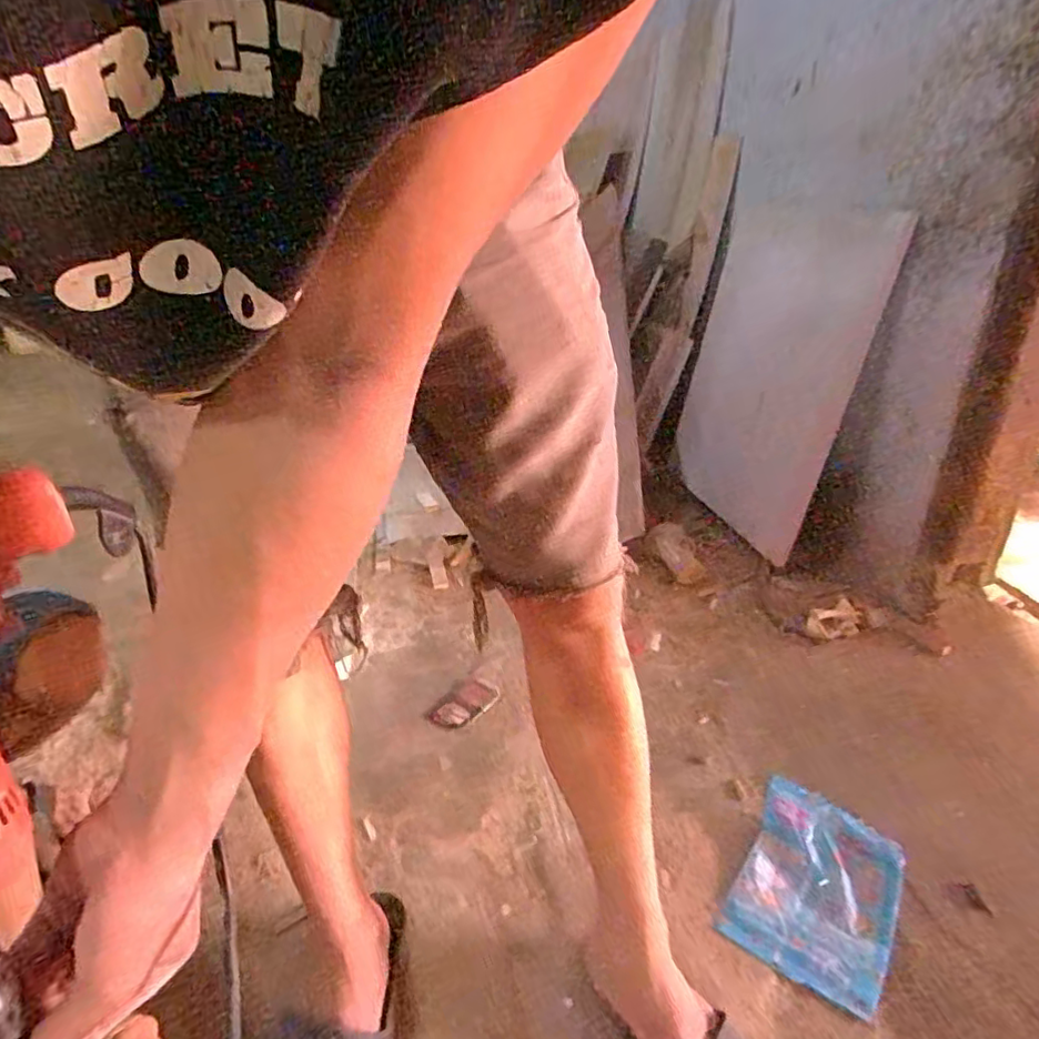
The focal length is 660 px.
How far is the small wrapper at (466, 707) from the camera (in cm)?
106.2
